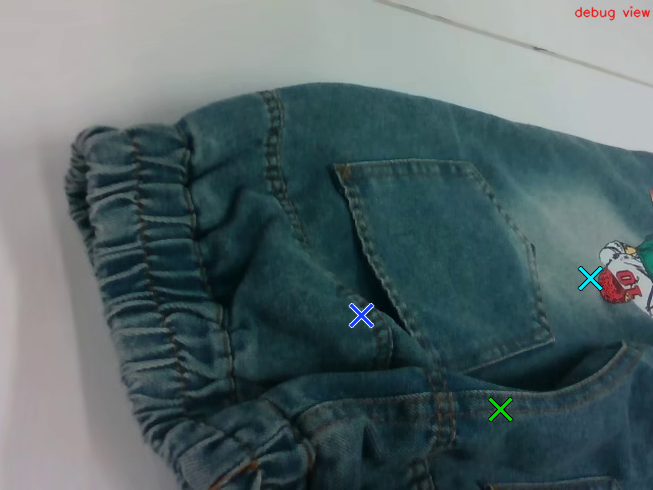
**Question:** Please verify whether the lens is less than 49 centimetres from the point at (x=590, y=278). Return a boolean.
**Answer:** True

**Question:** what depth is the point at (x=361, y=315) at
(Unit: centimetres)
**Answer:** 24.7 centimetres.

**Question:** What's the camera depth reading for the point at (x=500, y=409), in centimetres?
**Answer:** 26.7 centimetres.

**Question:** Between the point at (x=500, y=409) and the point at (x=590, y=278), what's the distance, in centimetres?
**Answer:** 16.1 centimetres.

